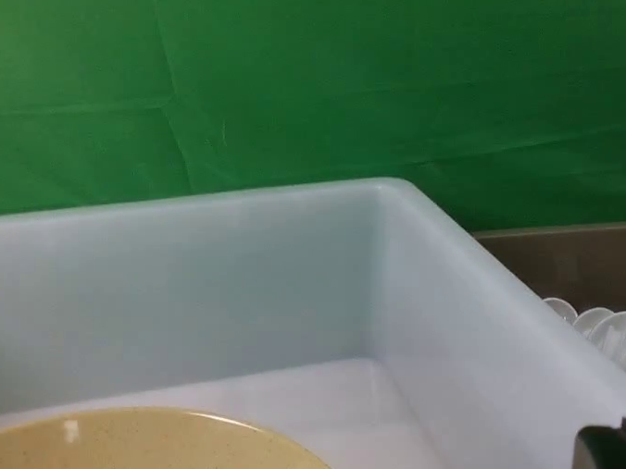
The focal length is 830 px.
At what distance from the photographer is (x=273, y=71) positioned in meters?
0.650

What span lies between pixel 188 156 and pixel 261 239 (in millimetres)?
96

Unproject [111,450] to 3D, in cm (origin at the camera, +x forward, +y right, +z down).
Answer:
(41.6, -10.0, 10.8)

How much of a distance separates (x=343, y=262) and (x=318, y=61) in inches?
6.14

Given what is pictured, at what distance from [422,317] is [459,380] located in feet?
0.226

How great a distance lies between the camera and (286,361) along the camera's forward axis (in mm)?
663

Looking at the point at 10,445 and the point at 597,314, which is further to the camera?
the point at 597,314

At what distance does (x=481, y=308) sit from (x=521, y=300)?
0.118 feet

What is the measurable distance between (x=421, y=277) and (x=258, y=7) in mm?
237

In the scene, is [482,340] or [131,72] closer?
[482,340]

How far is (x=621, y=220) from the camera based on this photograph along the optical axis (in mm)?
742

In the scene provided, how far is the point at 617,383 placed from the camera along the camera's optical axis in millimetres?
362

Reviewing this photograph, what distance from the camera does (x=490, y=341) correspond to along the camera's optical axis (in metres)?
0.464

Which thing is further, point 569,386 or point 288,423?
point 288,423

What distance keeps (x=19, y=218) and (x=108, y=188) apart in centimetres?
8.1

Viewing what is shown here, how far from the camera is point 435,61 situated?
664 mm

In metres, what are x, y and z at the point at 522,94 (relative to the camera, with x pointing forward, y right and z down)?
(0.685, 0.172, -0.114)

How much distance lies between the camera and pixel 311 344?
66.3 cm

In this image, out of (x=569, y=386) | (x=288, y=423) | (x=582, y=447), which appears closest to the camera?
(x=582, y=447)

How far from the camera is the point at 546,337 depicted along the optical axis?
406 mm

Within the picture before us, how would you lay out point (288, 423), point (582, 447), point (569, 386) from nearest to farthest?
point (582, 447) < point (569, 386) < point (288, 423)

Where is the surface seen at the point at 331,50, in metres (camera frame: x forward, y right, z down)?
(0.650, 0.015, -0.141)

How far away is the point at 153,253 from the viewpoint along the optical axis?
2.012 feet
